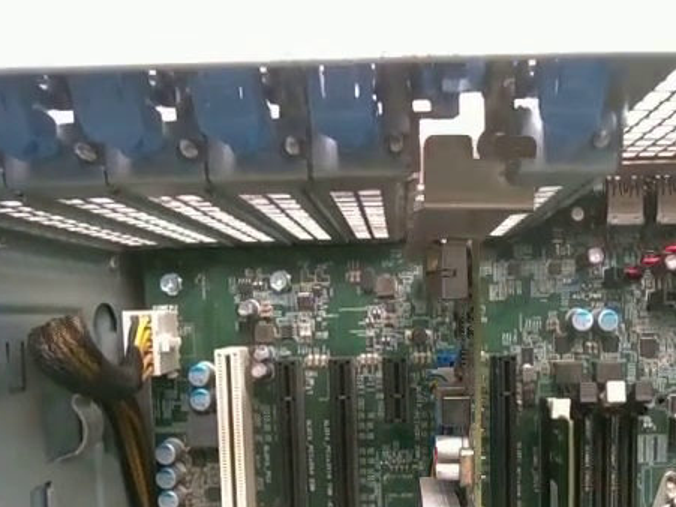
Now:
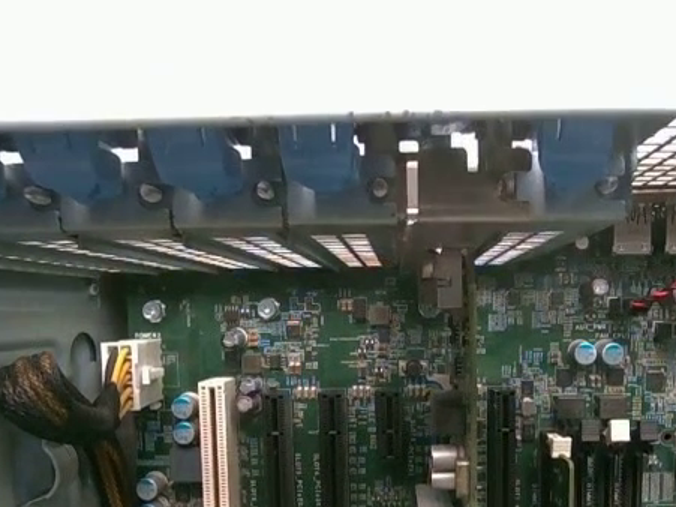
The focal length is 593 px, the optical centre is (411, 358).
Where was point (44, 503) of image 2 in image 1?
[73, 459]
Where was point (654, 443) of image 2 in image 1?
[648, 405]
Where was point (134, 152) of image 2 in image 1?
[172, 111]
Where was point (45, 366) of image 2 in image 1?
[77, 325]
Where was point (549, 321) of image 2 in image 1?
[547, 291]
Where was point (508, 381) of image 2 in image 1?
[509, 349]
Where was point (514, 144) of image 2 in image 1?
[517, 103]
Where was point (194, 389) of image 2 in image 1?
[209, 357]
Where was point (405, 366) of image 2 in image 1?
[411, 335]
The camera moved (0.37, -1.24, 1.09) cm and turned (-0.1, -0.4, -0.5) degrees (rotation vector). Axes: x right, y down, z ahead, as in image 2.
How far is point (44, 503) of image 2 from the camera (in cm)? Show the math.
In image 1: (73, 459)
Lens distortion: small
With the camera's turn undone = (73, 459) rotated by (0.1, 0.4, 0.5) degrees = (78, 455)
Shift in y = 455 - 503 = -48 px
Pixels from centre = 455 - 358 = 97 px
Depth = (focal length · move down - pixels from centre · move ahead) / shift = (593 · (-1.24) - 97 · 1.09) / (-48) = (-735.32 - 105.73) / (-48) = -841.05 / (-48) = 17.5 cm
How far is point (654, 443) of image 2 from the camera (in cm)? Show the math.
In image 1: (648, 405)
Lens distortion: small
With the camera's turn undone = (648, 405) rotated by (0.1, 0.4, 0.5) degrees = (652, 406)
Shift in y = 406 - 443 = -37 px
Pixels from centre = 406 - 358 = 48 px
Depth = (focal length · move down - pixels from centre · move ahead) / shift = (593 · (-1.24) - 48 · 1.09) / (-37) = (-735.32 - 52.32) / (-37) = -787.64 / (-37) = 21.3 cm
